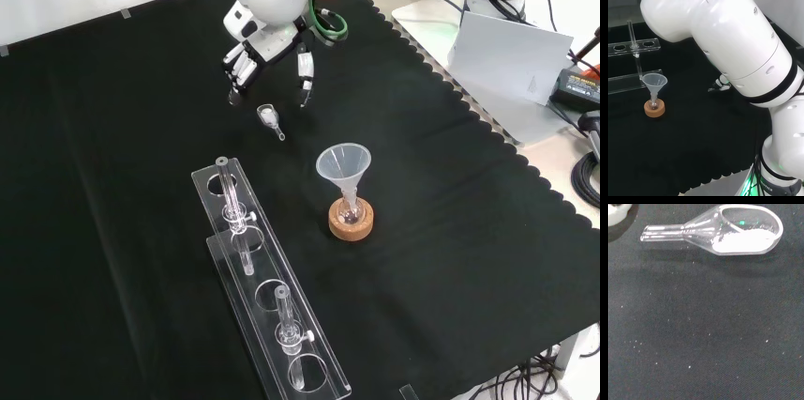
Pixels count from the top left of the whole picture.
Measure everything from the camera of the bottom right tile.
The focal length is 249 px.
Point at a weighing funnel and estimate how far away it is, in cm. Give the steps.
Position in the image: (732, 231)
Opposite edges: (643, 229), (783, 229)
Span in pixels = 783 - 643 = 140 px
Physical span: about 10.4 cm
Distance = focal length * physical span / span in pixels = 249 * 10.4 / 140 = 18.5 cm
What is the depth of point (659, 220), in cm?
22.1
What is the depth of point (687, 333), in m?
0.163
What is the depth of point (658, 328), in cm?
16.7
